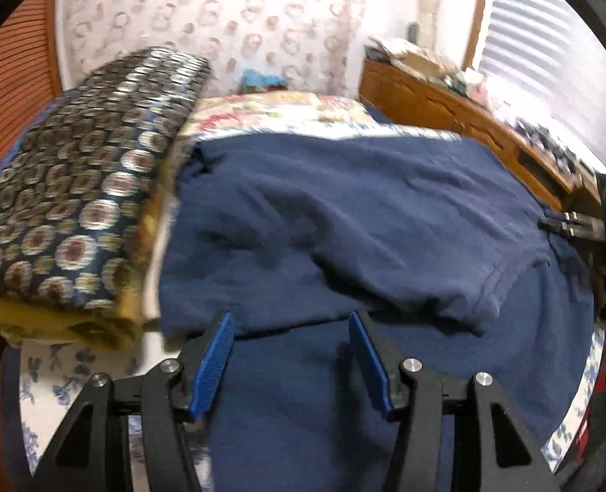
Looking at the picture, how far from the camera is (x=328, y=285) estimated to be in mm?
150

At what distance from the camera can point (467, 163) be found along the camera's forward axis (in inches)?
11.91

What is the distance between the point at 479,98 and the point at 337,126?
1599mm

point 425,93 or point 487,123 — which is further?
point 425,93

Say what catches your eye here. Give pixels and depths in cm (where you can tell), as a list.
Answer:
- navy blue shirt [358, 222]
- patterned dark cushion [74, 197]: 8.3 cm

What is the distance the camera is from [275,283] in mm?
144

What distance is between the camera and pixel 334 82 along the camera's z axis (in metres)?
1.832

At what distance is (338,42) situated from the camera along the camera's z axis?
155.7 cm

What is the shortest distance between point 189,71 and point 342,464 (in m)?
0.330

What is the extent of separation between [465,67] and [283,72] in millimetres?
1418

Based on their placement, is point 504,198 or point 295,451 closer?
point 295,451

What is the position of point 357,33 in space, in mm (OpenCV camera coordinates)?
(470, -1755, 1540)

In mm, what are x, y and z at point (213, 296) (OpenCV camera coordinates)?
(-49, 28, 132)

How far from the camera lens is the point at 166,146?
13.7 centimetres

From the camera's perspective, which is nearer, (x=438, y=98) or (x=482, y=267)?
(x=482, y=267)

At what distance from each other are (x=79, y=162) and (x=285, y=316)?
0.149 metres

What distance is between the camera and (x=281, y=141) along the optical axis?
0.736 ft

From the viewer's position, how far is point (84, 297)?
6.9 cm
